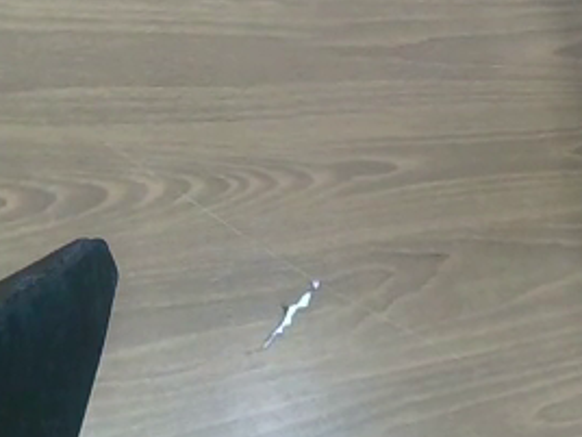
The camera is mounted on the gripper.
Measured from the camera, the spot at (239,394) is 18.3 in away.
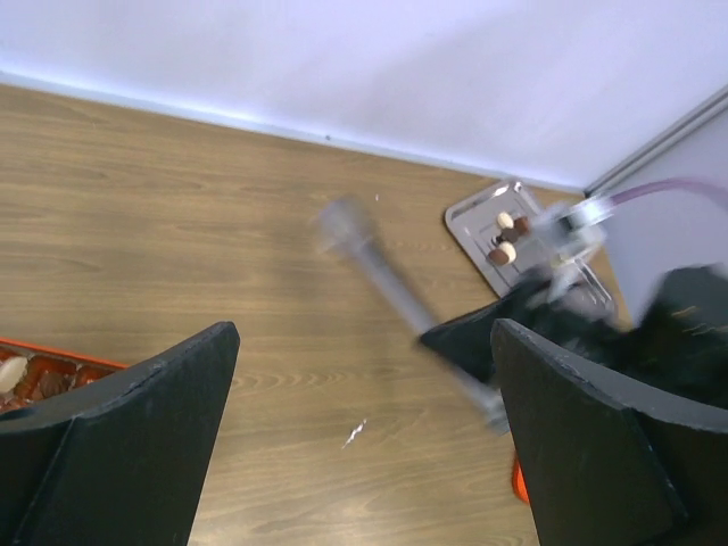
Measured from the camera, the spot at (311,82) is 26.7 in away.
